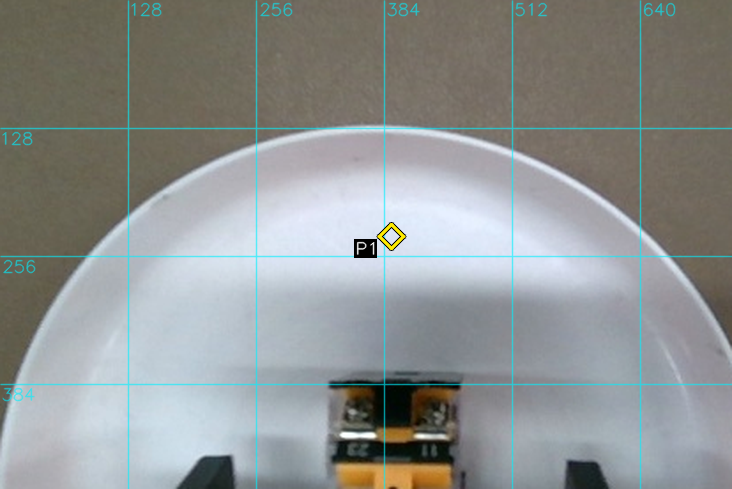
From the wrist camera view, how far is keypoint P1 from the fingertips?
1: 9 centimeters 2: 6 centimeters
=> 2
